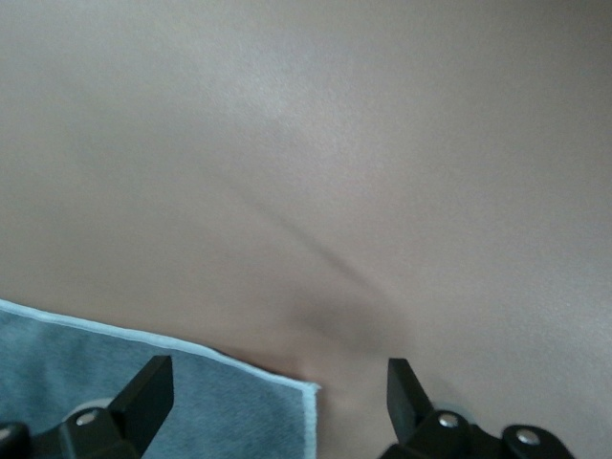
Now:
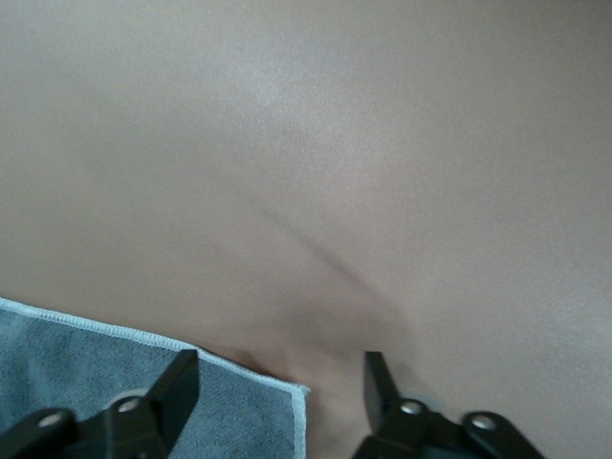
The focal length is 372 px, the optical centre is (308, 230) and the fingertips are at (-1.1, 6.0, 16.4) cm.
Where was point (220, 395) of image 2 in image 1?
[233, 393]
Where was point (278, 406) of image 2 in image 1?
[289, 403]
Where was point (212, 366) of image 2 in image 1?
[225, 366]
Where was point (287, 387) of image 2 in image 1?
[298, 385]
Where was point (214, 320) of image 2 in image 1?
[224, 322]
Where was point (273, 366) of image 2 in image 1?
[285, 365]
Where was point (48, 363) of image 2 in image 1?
[64, 366]
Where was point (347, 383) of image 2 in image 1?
[356, 380]
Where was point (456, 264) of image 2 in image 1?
[454, 268]
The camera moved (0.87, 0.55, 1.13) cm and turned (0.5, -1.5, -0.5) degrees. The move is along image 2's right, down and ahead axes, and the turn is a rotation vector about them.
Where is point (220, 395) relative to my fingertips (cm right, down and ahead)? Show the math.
In image 1: (233, 393)
Lens distortion: small
Without the rotation = (233, 393) rotated by (-0.5, 1.5, 0.5) degrees = (241, 395)
Shift in x = 241 − 220 = 21 px
Pixels from centre = 241 − 308 = -67 px
Depth = (focal length × move right − pixels from centre × move ahead) / shift = (372 × 0.87 − (-67) × 1.13) / 21 = (323.64 − (-75.71)) / 21 = 399.35 / 21 = 19.0 cm
Right of the camera = (x − centre x) × depth / focal length = (220 − 308) × 19.0 / 372 = -4.5 cm
Down from the camera = (y − centre y) × depth / focal length = (395 − 230) × 19.0 / 372 = 8.4 cm
From the fingertips = (right, down, depth) − fingertips = (-4.5, 8.4, 19.0) − (-1.1, 6.0, 16.4) = (-3.4, 2.4, 2.6) cm
Would closing now pinch that exact spot? no
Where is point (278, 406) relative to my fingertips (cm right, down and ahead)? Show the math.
In image 1: (289, 403)
Lens distortion: small
Without the rotation = (289, 403) rotated by (-0.5, 1.5, 0.5) degrees = (297, 407)
Shift in x = 297 − 278 = 19 px
Pixels from centre = 297 − 308 = -11 px
Depth = (focal length × move right − pixels from centre × move ahead) / shift = (372 × 0.87 − (-11) × 1.13) / 19 = (323.64 − (-12.43)) / 19 = 336.07 / 19 = 17.7 cm
Right of the camera = (x − centre x) × depth / focal length = (278 − 308) × 17.7 / 372 = -1.4 cm
Down from the camera = (y − centre y) × depth / focal length = (406 − 230) × 17.7 / 372 = 8.4 cm
From the fingertips = (right, down, depth) − fingertips = (-1.4, 8.4, 17.7) − (-1.1, 6.0, 16.4) = (-0.3, 2.4, 1.3) cm
Would closing now pinch that exact spot? no
